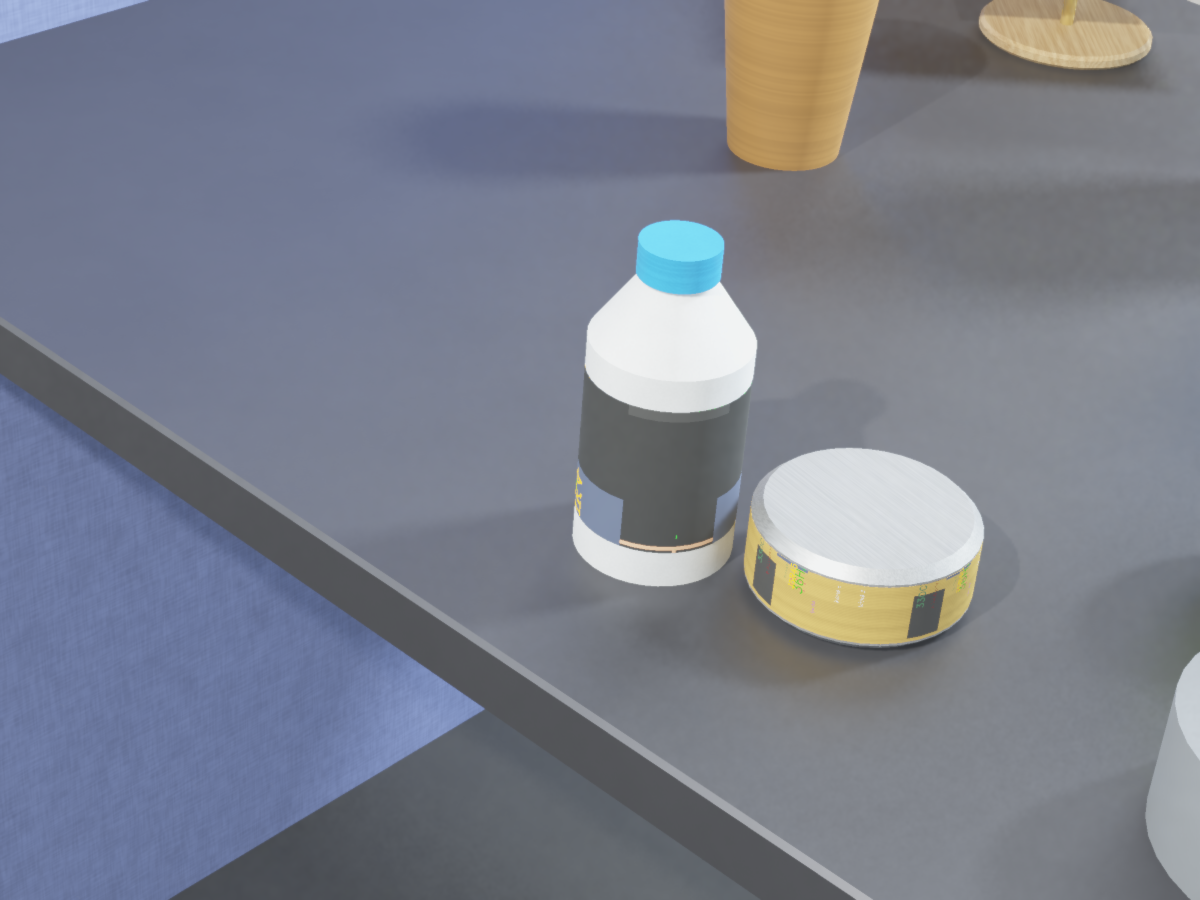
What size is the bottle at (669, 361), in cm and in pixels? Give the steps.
Physical span: about 13.5 cm
Edges: (644, 584), (685, 221)
Apparent span = sqrt((685 - 644)^2 + (584 - 221)^2) = 365 px
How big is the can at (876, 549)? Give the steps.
Physical span: about 8.3 cm
Edges: (748, 528), (977, 567)
Apparent span = sqrt((977 - 748)^2 + (567 - 528)^2) = 232 px
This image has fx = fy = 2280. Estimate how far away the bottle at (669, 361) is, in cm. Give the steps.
Distance = focal length * physical span / apparent span = 2280 * 13.5 / 365 = 84.3 cm
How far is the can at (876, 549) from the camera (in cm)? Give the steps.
Distance = focal length * physical span / apparent span = 2280 * 8.3 / 232 = 81.6 cm
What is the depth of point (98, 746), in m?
1.493
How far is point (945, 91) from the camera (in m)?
1.228
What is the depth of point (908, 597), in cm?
80.0
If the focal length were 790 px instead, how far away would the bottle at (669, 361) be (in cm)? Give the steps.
Distance = focal length * physical span / apparent span = 790 * 13.5 / 365 = 29.2 cm
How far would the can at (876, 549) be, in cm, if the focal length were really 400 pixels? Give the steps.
Distance = focal length * physical span / apparent span = 400 * 8.3 / 232 = 14.3 cm
